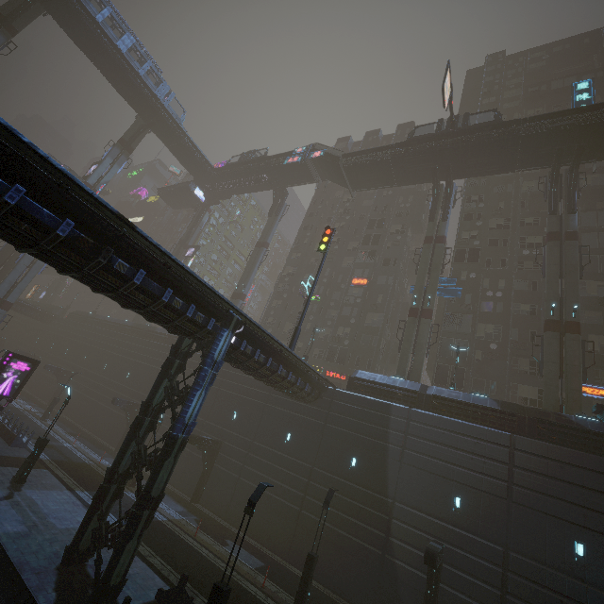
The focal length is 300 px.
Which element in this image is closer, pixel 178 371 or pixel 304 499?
pixel 178 371

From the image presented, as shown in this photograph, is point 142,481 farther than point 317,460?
Yes

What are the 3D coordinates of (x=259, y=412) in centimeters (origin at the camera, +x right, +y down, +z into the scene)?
(-383, 990, 2697)

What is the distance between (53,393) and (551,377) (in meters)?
58.3

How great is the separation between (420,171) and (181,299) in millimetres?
31986

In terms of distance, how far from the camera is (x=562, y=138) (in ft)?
88.4

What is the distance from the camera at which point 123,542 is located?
11.6 metres

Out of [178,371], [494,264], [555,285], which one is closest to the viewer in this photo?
[178,371]

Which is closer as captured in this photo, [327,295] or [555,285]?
[555,285]

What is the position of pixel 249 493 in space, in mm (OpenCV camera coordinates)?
(-4089, 14921, 23578)

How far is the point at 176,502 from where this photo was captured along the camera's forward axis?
2359 cm

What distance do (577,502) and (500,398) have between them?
45.5ft

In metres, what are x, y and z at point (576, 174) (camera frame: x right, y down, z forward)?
(25.26, -11.78, 27.83)

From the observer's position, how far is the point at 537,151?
28.6m

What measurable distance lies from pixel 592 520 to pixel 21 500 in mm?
29492

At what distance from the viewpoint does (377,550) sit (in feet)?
60.6

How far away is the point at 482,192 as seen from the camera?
39.5 m

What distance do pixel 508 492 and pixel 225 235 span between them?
73.6 metres

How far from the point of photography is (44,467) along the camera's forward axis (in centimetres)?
2102

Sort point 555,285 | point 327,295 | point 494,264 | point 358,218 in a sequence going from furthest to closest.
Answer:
point 358,218 > point 327,295 > point 494,264 > point 555,285

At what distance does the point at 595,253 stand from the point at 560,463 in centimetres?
2576

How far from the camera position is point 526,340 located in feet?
99.6

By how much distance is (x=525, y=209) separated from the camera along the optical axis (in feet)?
123
